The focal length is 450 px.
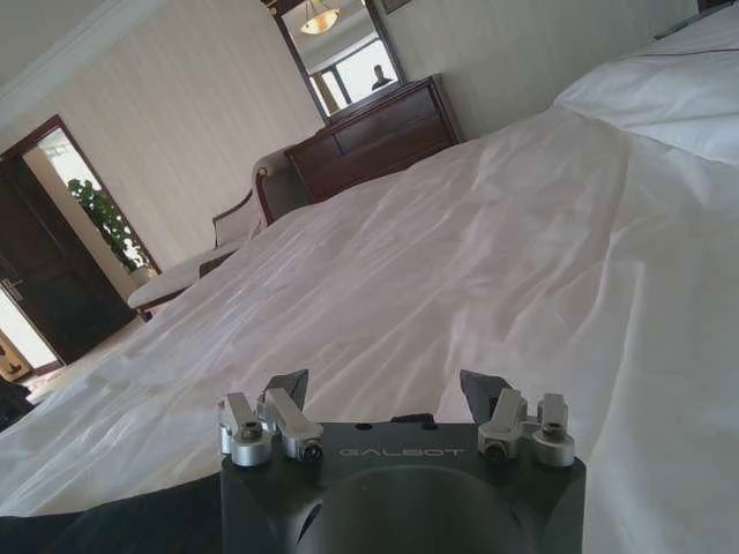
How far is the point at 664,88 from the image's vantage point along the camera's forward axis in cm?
72.2

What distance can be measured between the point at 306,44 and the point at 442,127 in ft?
4.133

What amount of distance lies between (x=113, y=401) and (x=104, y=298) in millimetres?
4737

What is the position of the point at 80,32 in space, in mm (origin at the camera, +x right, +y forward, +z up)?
(-2268, 3591, 1992)

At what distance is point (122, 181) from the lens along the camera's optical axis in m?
4.253

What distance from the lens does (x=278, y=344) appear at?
63.5cm

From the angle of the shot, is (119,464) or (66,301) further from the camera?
(66,301)

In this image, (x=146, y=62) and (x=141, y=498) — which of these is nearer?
(x=141, y=498)

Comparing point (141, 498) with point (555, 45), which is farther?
point (555, 45)

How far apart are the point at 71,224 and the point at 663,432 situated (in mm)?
5607

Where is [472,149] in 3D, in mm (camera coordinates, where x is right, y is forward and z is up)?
(324, 1344, 393)

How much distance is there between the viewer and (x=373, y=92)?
132.45 inches

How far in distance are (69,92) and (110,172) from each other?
0.730 meters

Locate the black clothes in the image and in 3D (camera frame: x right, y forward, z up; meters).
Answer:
(116, 524), at (-0.231, 0.419, -0.227)

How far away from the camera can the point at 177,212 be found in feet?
13.985

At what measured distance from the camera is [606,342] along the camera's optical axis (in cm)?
33.0

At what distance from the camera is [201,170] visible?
4008 millimetres

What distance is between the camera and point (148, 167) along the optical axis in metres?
4.126
